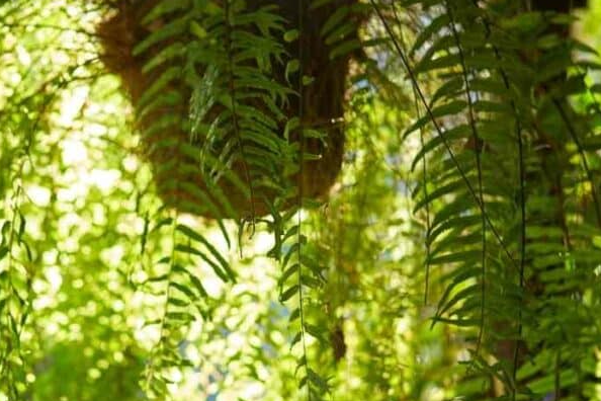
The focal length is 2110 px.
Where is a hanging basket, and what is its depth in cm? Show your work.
Location: (298, 103)
Endpoints: (141, 135), (350, 60)
Apparent span = sqrt((350 - 141)^2 + (135 - 60)^2) = 222 px
Real span ≈ 21.0 cm
Distance from the camera = focal length * real span / apparent span = 2110 * 21.0 / 222 = 199.6 cm
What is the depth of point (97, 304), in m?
2.202
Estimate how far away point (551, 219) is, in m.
1.957
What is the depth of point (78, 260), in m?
2.197
